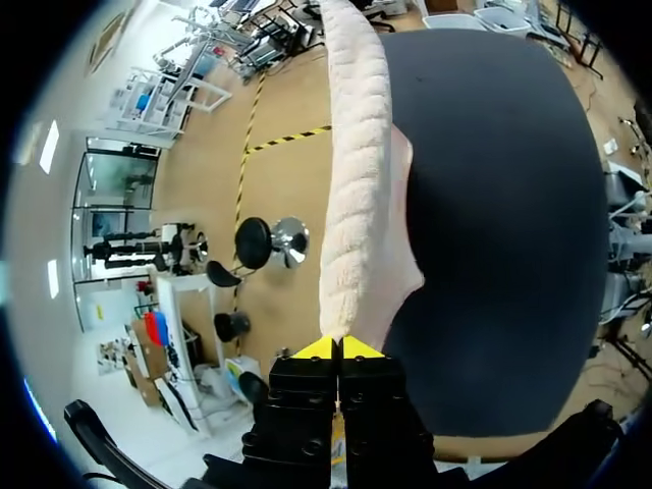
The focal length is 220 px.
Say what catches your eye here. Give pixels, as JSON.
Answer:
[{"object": "towel", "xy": [358, 154]}]

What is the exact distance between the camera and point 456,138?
358 millimetres

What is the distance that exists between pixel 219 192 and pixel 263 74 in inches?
53.55

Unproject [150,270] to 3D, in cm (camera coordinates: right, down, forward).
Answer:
(-368.8, 35.3, 313.0)

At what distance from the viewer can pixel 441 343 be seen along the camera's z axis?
0.392 meters

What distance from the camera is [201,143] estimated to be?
2130 mm

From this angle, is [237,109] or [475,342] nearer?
[475,342]

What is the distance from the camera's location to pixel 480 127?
328 millimetres

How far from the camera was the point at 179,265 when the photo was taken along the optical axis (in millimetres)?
2115

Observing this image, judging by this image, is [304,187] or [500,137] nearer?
[500,137]

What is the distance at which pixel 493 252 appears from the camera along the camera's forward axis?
34.1cm

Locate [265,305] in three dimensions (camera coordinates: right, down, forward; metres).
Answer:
(-0.556, 0.419, 1.632)

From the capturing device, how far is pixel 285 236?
4.921 ft

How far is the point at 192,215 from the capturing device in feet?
7.164

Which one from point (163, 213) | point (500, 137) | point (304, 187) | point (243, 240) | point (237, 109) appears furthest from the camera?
point (163, 213)

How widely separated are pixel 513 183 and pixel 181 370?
203.4 centimetres

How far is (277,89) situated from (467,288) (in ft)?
6.894

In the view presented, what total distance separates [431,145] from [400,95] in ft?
0.528
